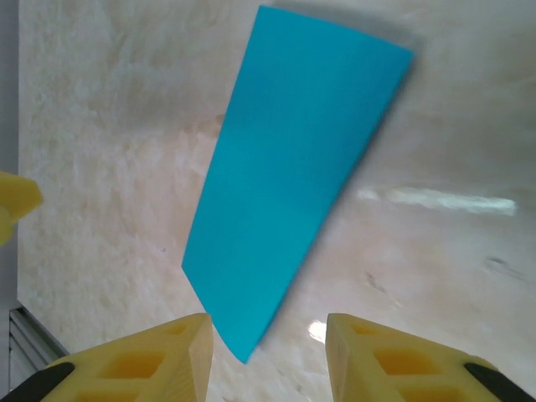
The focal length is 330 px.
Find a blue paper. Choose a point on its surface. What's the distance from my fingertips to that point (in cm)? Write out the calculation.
Where the fingertips would meet: at (270, 328), depth ≈ 9.3 cm
Blue paper: at (316, 83), depth ≈ 17.8 cm
Forward = object depth - fingertip depth = 17.8 - 9.3 = 8.5 cm
Right of the fingertips ≈ 2.6 cm
Down from the fingertips ≈ -10.1 cm
Straight-line distance = √(forward² + right² + down²) = √(8.5² + 2.6² + (-10.1)²) = 13.5 cm
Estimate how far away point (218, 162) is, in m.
0.228
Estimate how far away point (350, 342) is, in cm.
7.2
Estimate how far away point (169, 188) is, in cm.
26.7
